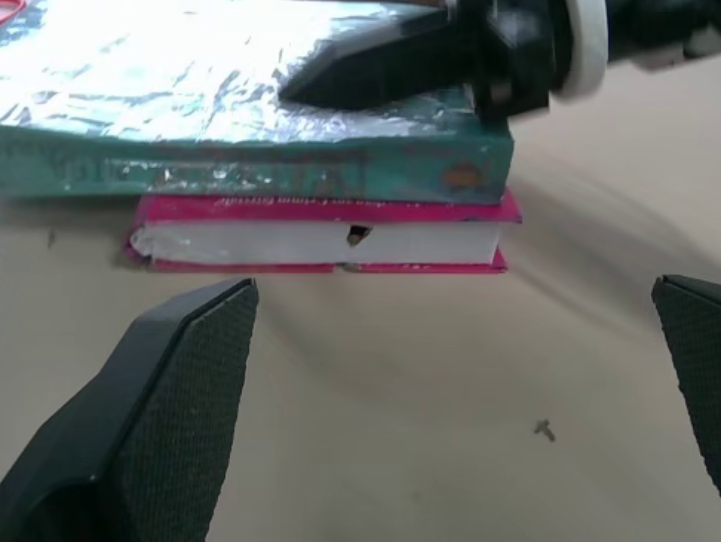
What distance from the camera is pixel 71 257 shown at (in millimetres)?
237

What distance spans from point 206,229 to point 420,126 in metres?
0.09

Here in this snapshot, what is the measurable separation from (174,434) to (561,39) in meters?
0.17

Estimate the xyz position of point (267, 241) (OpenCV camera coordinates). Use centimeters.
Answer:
(-3.5, -1.2, 22.8)

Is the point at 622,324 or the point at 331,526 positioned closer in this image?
the point at 331,526

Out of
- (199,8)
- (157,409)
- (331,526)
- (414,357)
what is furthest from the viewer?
(199,8)

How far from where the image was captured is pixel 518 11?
182 mm

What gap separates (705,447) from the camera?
0.09 metres

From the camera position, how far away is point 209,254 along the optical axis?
231 millimetres

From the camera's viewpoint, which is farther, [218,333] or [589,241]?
[589,241]

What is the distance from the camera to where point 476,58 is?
20.0 centimetres

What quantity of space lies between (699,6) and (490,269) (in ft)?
0.41

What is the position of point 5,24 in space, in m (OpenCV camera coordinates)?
(-0.166, -0.116, 0.279)

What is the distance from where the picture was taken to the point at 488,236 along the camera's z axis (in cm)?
23.4

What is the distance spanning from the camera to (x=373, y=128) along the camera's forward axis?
0.21 meters

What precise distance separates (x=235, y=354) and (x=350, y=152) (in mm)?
130

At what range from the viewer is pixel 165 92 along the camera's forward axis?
23.3cm

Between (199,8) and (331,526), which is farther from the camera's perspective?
(199,8)

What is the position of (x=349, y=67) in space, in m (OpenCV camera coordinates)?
(-0.004, -0.073, 0.207)

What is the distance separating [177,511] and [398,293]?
0.551 ft

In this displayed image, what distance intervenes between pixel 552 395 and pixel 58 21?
27.9 centimetres

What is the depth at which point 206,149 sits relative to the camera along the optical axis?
0.21 meters

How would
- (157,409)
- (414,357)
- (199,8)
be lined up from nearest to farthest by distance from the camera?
(157,409)
(414,357)
(199,8)
